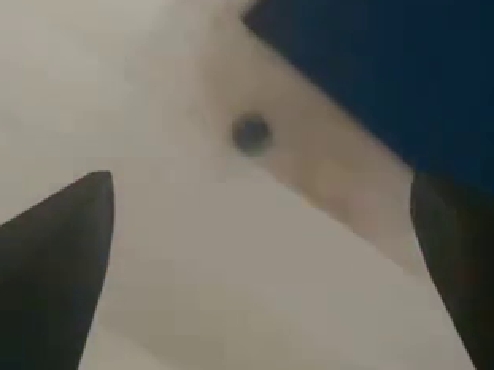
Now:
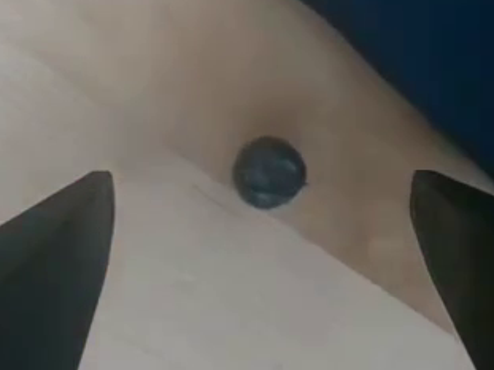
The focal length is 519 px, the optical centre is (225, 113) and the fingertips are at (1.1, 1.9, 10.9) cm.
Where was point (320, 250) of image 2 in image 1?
[284, 187]
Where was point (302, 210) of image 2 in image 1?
[271, 159]
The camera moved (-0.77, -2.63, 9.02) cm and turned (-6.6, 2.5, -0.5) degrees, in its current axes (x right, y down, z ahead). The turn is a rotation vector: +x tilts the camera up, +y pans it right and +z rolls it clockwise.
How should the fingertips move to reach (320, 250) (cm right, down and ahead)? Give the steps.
Same point in image 1: (284, 187)
Lens distortion: small
With the camera's turn undone = (284, 187) rotated by (6.6, -2.5, 0.5) degrees = (260, 127)
Parallax in y = 127 - 250 = -123 px
Pixels from centre = 127 - 113 = 14 px
Depth = (focal length * move down - pixels from centre * move ahead) / parallax = (519 * (-2.63) - 14 * 9.02) / (-123) = (-1364.97 - 126.28) / (-123) = -1491.25 / (-123) = 12.1 cm
Right of the camera = (x - centre x) * depth / focal length = (320 - 225) * 12.1 / 519 = 2.2 cm
Down from the camera = (y - centre y) * depth / focal length = (250 - 113) * 12.1 / 519 = 3.2 cm
Offset = (right, down, depth) - fingertips = (2.2, 3.2, 12.1) - (1.1, 1.9, 10.9) = (1.1, 1.3, 1.2) cm
Between the fingers? maybe
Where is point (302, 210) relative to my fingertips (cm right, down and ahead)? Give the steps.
Same point in image 1: (271, 159)
Lens distortion: small
With the camera's turn undone = (271, 159) rotated by (6.6, -2.5, 0.5) degrees = (248, 99)
Parallax in y = 99 - 210 = -111 px
Pixels from centre = 99 - 113 = -14 px
Depth = (focal length * move down - pixels from centre * move ahead) / parallax = (519 * (-2.63) - (-14) * 9.02) / (-111) = (-1364.97 - (-126.28)) / (-111) = -1238.69 / (-111) = 11.2 cm
Right of the camera = (x - centre x) * depth / focal length = (302 - 225) * 11.2 / 519 = 1.7 cm
Down from the camera = (y - centre y) * depth / focal length = (210 - 113) * 11.2 / 519 = 2.1 cm
Offset = (right, down, depth) - fingertips = (1.7, 2.1, 11.2) - (1.1, 1.9, 10.9) = (0.6, 0.2, 0.3) cm
Between the fingers? yes
